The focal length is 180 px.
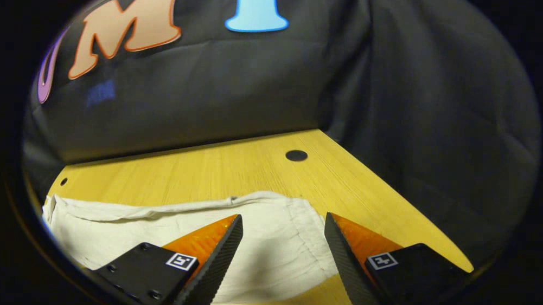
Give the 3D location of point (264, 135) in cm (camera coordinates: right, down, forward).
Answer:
(-2.1, -6.3, 55.5)

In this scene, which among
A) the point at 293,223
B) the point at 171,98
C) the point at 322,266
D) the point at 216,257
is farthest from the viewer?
the point at 171,98

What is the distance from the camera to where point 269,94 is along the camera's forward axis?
47.8cm

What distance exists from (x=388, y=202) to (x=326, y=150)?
236mm

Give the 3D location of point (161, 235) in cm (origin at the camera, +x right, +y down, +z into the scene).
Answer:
(-17.1, 14.7, 19.8)

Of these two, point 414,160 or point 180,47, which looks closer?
point 180,47

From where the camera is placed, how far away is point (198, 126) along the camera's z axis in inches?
18.57

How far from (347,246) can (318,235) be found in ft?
0.491

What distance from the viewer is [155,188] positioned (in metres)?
0.312

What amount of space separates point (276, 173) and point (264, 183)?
0.045 meters

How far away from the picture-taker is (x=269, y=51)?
402 millimetres

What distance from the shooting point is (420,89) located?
37.4 centimetres

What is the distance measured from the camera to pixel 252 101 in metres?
0.474

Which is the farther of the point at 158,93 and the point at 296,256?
the point at 158,93

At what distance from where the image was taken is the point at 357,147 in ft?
2.205

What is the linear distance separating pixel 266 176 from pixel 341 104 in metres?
0.438

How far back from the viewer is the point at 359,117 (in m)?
0.622

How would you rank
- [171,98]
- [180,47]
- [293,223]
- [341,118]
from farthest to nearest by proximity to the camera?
[341,118], [171,98], [180,47], [293,223]

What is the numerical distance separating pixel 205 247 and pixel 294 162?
333 mm

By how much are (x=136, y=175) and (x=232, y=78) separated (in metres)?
0.389

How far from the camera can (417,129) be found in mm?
420

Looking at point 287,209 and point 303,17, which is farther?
point 303,17

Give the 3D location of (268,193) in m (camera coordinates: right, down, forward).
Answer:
(-0.005, 0.080, 0.295)
